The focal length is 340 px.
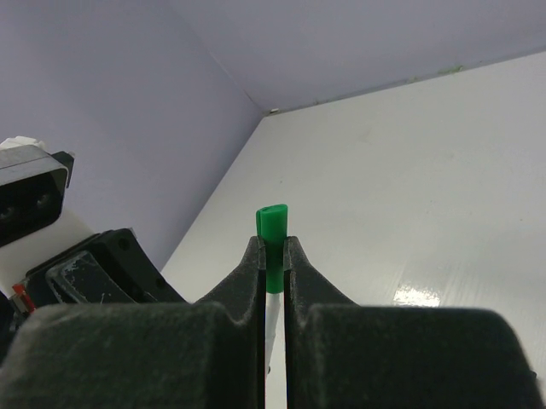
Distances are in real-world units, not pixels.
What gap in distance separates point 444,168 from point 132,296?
38.5cm

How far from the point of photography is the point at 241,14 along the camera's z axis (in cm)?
67.3

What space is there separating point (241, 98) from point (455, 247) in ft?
2.259

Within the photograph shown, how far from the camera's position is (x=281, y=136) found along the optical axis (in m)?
0.759

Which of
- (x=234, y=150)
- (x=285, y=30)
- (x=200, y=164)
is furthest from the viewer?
(x=234, y=150)

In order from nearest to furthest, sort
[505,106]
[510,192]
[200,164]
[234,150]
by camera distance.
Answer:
[510,192] → [505,106] → [200,164] → [234,150]

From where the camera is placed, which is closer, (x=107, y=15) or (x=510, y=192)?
(x=510, y=192)

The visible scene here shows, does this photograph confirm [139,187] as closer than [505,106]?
No

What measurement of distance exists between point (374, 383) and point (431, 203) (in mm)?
411

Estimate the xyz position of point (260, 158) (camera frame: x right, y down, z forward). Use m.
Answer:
(-0.041, -0.115, 0.759)

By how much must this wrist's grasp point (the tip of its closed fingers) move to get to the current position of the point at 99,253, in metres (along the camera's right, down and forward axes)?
(-0.101, 0.010, 0.039)

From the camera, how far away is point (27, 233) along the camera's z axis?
169 millimetres

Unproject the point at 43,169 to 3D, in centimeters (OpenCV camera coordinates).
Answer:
(-11.4, -1.9, 16.1)

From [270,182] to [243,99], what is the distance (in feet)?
1.103

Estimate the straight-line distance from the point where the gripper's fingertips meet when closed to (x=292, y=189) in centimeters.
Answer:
46.0

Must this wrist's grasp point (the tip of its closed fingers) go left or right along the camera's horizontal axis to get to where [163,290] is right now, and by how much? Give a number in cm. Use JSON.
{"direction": "left", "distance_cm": 6.8}

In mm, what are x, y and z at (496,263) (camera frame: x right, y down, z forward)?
(207, 52, 314)

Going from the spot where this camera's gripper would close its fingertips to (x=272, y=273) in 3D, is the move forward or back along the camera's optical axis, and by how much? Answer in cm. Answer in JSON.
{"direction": "back", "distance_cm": 1.9}

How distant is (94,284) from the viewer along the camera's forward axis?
0.571ft

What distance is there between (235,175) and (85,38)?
0.401 meters

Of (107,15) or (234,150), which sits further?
(234,150)

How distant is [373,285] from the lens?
1.262ft

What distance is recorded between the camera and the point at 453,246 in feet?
1.156

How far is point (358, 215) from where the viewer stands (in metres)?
0.465

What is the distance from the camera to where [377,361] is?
0.103 ft

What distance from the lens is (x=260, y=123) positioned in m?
0.881

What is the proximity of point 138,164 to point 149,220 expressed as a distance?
0.127m
